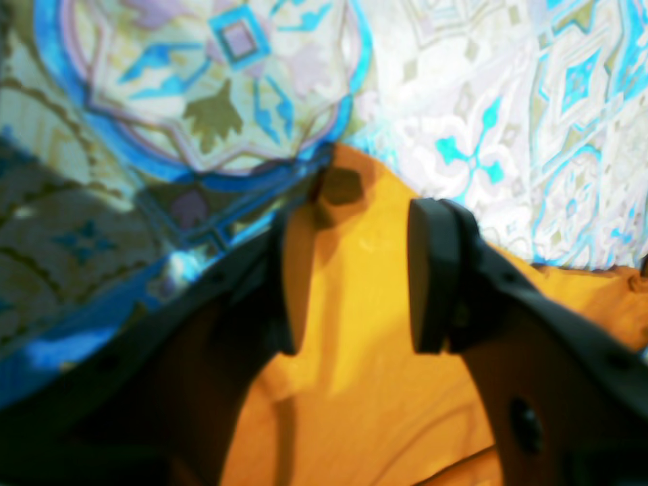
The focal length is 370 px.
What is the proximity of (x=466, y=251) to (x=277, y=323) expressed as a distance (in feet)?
0.169

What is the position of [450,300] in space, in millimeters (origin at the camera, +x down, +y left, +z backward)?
(14, -31, -85)

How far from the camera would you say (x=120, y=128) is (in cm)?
10.8

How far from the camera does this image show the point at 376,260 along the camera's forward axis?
0.168 metres

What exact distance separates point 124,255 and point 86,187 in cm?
2.3

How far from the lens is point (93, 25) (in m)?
0.098

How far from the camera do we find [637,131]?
0.262 metres

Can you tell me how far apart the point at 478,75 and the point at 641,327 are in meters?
0.487

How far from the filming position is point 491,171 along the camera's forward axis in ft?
0.629

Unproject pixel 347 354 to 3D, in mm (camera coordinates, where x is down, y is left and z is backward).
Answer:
(55, -12, -180)

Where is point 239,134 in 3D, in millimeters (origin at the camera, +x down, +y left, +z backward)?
(-35, 27, -123)

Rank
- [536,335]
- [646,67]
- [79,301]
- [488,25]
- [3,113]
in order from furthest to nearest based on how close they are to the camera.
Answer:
[646,67] → [488,25] → [79,301] → [3,113] → [536,335]

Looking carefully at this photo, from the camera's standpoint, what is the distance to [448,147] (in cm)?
16.9

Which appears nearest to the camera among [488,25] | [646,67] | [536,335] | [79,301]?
[536,335]

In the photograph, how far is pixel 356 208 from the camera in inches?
6.05

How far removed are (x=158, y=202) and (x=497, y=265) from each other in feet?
0.329

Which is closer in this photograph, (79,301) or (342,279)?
(79,301)

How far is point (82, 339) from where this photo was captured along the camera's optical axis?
0.409 ft

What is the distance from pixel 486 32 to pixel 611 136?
166mm

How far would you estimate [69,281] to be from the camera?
0.384ft

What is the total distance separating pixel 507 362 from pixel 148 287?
0.364 ft

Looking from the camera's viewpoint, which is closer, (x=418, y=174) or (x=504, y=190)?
(x=418, y=174)

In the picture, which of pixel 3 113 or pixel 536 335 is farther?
pixel 3 113
